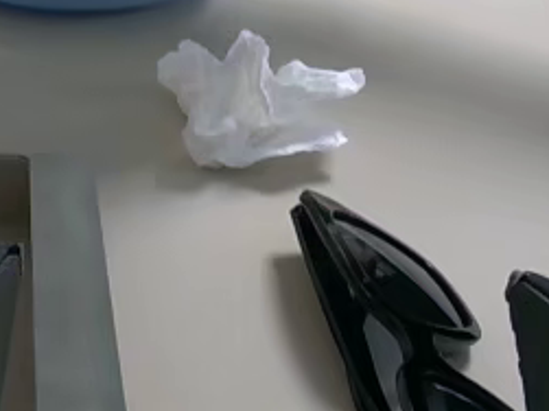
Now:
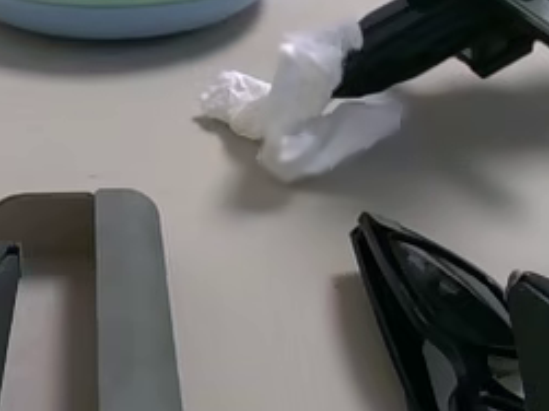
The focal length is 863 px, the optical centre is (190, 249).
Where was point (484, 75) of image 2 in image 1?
moved
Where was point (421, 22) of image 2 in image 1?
moved
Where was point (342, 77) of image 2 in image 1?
moved
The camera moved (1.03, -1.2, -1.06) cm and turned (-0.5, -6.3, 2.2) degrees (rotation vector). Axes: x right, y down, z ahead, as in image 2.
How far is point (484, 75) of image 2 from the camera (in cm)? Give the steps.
Match in image 1: it moved, so can't triangulate
Depth ≈ 37.7 cm
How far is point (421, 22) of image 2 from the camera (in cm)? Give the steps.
Match in image 1: it moved, so can't triangulate
Depth ≈ 35.9 cm
